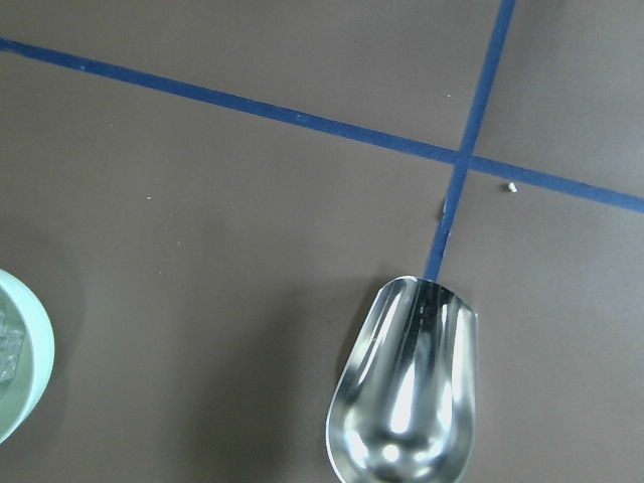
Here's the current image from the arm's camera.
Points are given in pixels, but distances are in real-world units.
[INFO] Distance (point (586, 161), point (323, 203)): 18.9 centimeters.
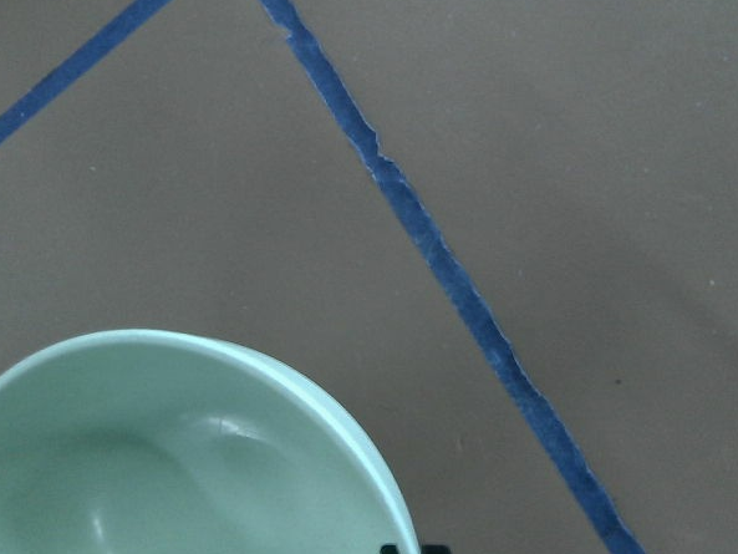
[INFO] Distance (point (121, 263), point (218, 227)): 4.5 centimeters.
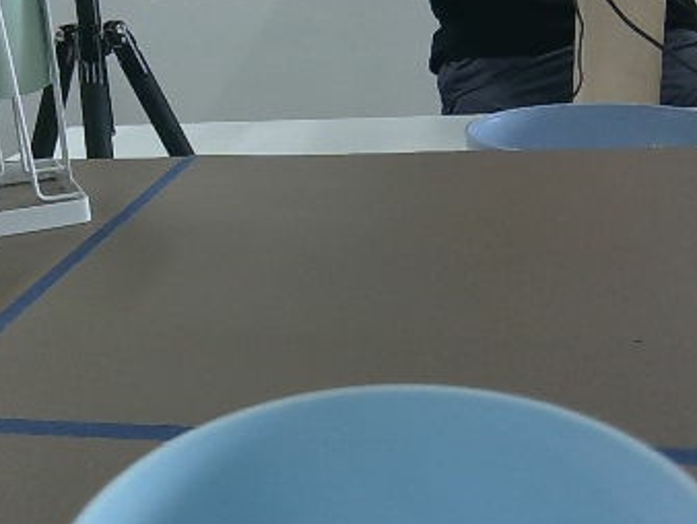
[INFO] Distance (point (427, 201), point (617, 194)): 10.4 centimeters.
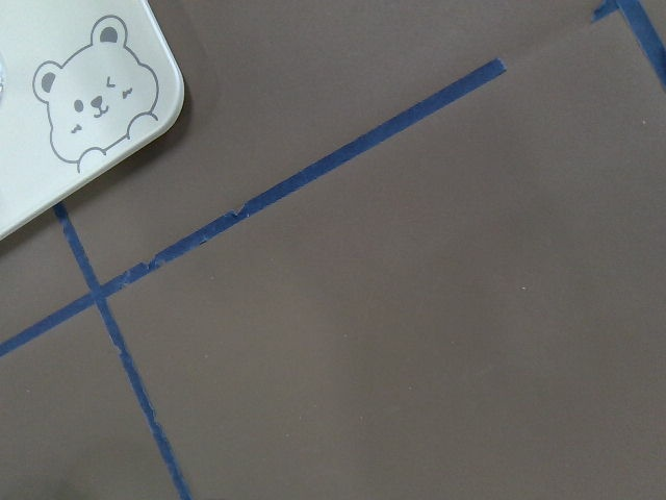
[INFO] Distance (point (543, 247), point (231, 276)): 20.4 centimeters.
